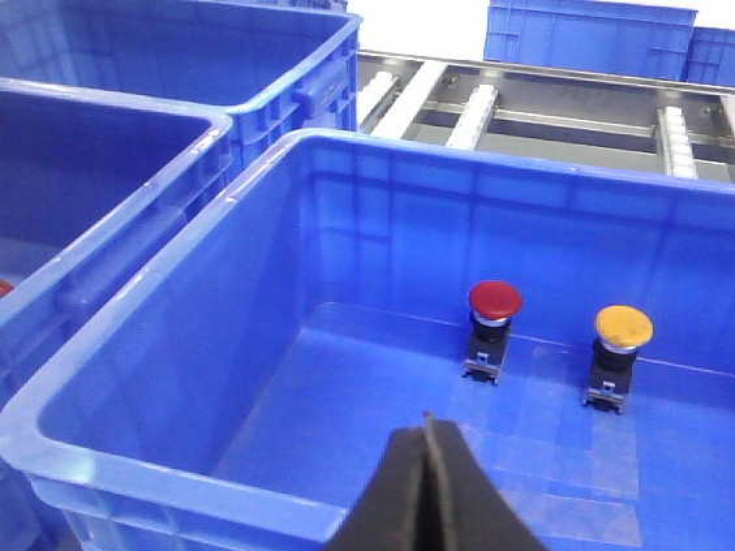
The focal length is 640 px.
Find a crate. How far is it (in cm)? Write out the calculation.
Pixel: (613, 38)
Edges: (487, 24), (688, 45)
Size in pixels = √((688 − 487)² + (45 − 24)²) = 202 px
True size ≈ 34.5 cm
Depth = focal length × true size / size in pixels = 640 × 34.5 / 202 = 109.3 cm
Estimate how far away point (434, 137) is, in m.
0.960
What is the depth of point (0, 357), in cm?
30.7
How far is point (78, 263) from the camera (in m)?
0.339
